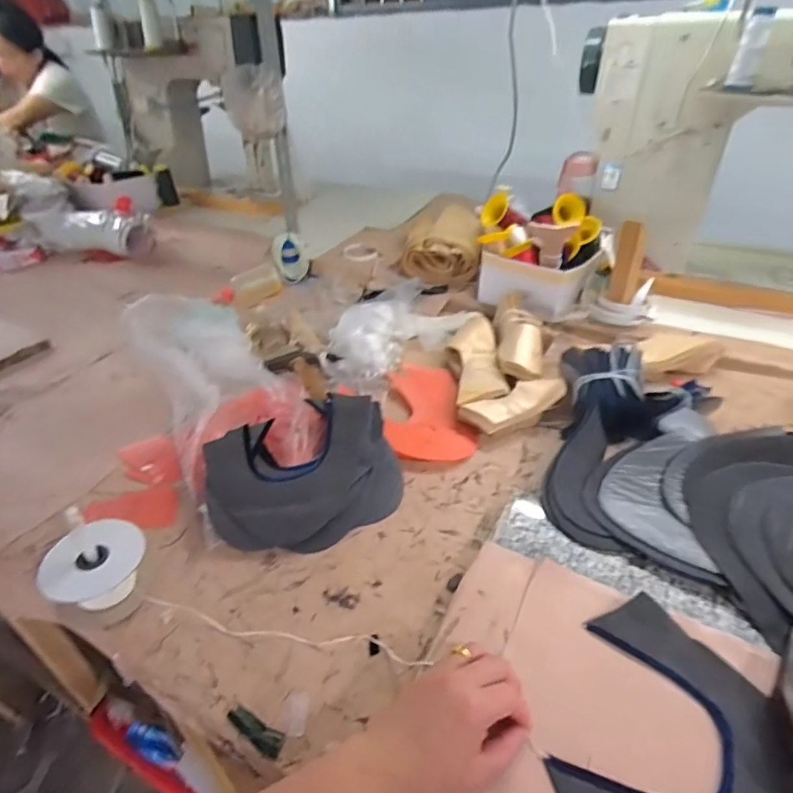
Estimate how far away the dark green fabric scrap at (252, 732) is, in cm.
41.8
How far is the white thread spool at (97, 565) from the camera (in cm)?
51.2
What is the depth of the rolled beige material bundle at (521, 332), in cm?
81.9
